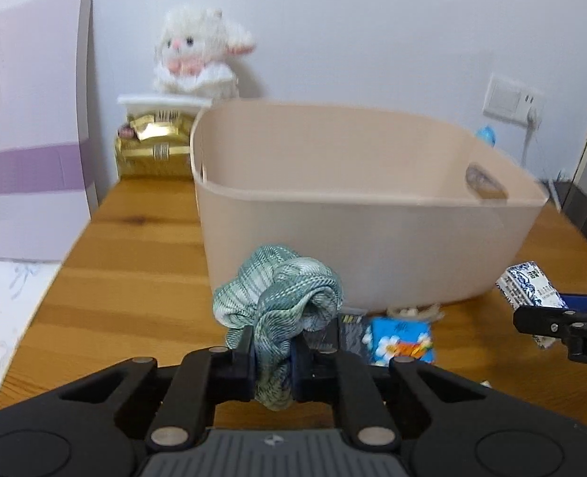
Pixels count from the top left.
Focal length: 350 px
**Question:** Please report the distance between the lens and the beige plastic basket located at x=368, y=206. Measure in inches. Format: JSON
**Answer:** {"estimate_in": 7.9}

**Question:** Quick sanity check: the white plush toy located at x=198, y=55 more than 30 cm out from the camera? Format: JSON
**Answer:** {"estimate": true}

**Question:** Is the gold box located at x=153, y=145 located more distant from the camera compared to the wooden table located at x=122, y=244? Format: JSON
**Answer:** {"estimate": true}

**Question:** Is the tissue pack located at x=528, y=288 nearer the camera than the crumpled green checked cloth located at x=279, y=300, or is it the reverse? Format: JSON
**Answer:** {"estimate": "crumpled green checked cloth"}

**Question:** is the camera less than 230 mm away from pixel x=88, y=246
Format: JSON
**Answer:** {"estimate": false}

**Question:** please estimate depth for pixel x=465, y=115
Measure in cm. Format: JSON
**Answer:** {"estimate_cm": 66.2}

